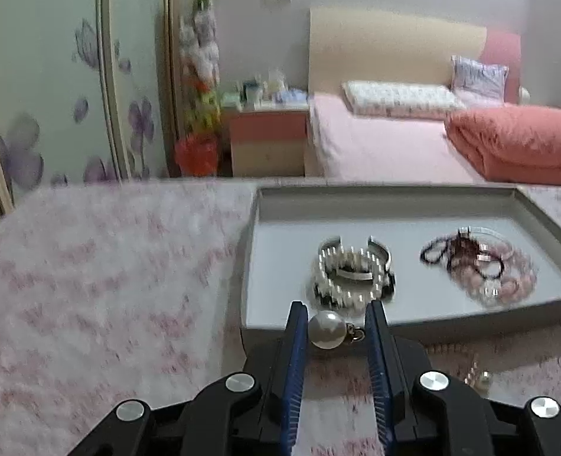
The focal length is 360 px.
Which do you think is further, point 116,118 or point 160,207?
point 116,118

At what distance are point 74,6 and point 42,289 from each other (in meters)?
1.217

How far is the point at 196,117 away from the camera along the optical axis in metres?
2.070

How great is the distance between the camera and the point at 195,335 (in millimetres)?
263

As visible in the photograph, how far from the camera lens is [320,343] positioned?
0.119m

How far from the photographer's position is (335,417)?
0.658 feet

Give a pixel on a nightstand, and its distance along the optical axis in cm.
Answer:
(267, 133), 199.8 cm

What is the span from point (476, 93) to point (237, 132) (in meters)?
1.491

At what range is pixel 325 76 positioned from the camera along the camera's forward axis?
2.073m

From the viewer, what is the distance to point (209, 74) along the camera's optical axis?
1962 millimetres

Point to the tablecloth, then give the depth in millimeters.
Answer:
(72, 310), 281 millimeters

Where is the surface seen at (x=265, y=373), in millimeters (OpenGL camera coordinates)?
(-5, -37, -87)

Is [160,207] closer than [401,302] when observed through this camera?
No

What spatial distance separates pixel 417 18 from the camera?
1.861m

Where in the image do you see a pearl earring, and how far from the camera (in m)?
[328, 329], 0.118 m

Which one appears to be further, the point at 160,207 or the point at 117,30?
the point at 117,30

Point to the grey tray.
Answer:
(255, 222)

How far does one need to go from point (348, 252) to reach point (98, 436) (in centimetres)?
28.2

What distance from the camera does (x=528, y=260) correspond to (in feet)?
0.974

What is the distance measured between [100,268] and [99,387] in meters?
0.144

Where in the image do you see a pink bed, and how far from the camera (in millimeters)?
(427,133), 1566 millimeters

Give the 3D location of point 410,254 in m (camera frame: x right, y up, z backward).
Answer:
(0.125, -0.026, -0.335)
